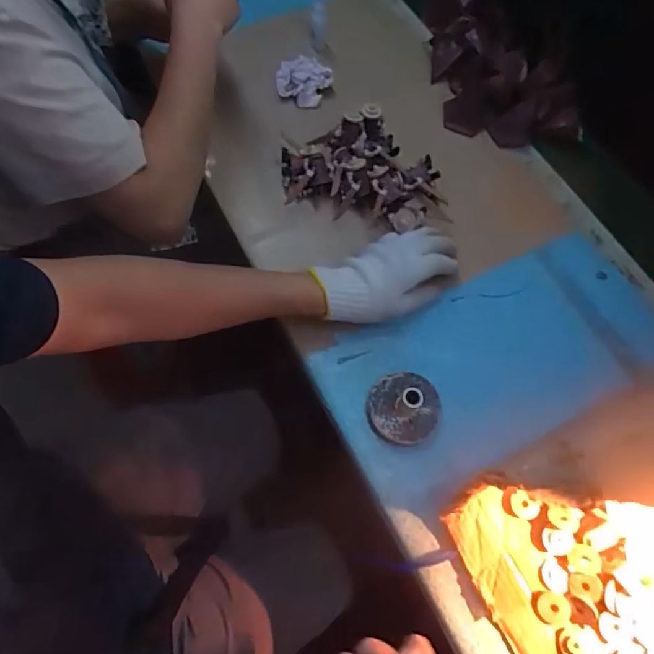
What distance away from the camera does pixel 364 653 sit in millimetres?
440

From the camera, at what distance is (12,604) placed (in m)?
0.256

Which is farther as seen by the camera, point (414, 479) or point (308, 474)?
point (308, 474)

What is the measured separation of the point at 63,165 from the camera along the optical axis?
1.570 feet

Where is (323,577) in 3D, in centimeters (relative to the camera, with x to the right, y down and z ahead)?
(-0.5, 34.5, 67.3)

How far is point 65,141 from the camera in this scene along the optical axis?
0.464 m

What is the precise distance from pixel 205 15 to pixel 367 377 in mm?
448

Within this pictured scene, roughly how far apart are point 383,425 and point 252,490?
282mm

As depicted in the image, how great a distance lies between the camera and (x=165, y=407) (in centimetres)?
70.8

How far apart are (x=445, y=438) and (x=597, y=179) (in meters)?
0.516

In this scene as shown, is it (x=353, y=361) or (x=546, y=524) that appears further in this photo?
(x=353, y=361)

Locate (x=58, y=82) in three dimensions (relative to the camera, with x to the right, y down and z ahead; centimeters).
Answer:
(-24.9, -22.7, 45.4)

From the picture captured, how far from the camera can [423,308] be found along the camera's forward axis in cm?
56.5

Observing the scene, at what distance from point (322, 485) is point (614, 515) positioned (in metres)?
0.384

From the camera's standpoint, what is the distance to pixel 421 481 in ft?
1.675

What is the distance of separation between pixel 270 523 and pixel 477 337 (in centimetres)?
38.5

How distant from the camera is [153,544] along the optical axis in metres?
0.562

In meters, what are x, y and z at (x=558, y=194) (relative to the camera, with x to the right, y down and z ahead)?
(0.316, -0.181, 0.667)

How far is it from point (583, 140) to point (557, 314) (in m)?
0.292

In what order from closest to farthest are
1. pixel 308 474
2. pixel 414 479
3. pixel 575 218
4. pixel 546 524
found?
pixel 546 524, pixel 414 479, pixel 575 218, pixel 308 474

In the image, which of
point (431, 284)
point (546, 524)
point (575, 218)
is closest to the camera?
point (546, 524)

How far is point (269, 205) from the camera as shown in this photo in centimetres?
63.1
